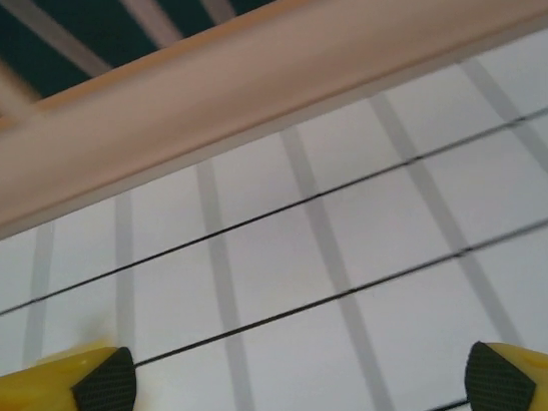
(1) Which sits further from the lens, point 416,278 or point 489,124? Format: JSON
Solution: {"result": "point 489,124"}
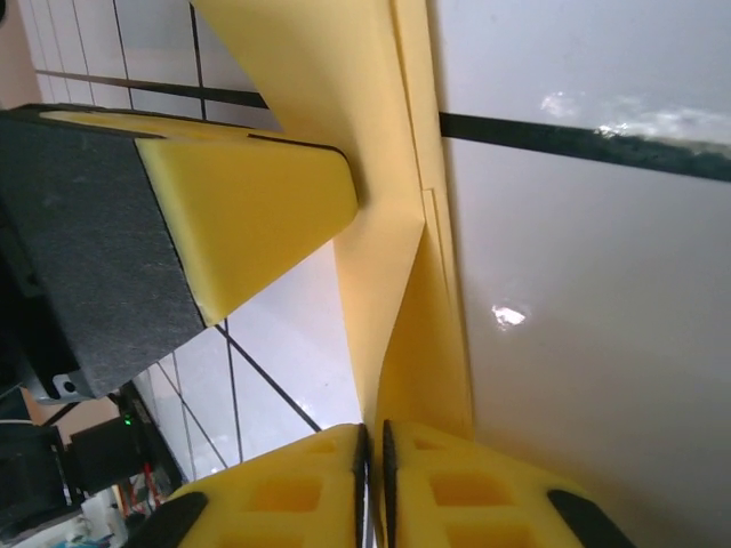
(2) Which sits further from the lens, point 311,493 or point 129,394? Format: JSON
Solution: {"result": "point 129,394"}
